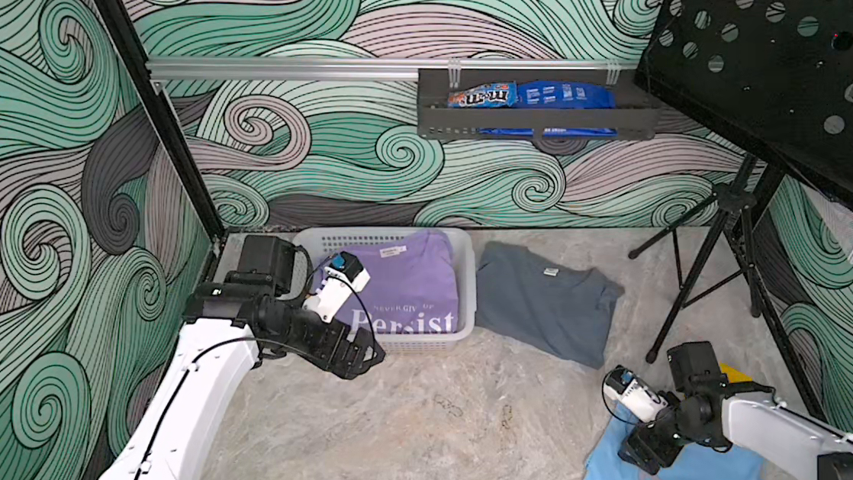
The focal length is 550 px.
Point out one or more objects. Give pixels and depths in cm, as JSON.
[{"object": "blue candy packet", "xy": [552, 95], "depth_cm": 93.7}, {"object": "black perforated music stand", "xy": [814, 37], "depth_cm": 66.4}]
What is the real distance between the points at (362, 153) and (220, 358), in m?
0.701
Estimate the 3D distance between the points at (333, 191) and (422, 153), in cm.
22.5
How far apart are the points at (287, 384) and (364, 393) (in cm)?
13.9
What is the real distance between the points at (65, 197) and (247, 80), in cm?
36.6
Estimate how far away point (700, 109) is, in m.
0.797
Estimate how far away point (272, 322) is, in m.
0.587
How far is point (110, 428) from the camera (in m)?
0.903
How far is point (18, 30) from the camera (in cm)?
71.6
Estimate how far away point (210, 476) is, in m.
0.882
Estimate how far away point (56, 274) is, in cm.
78.1
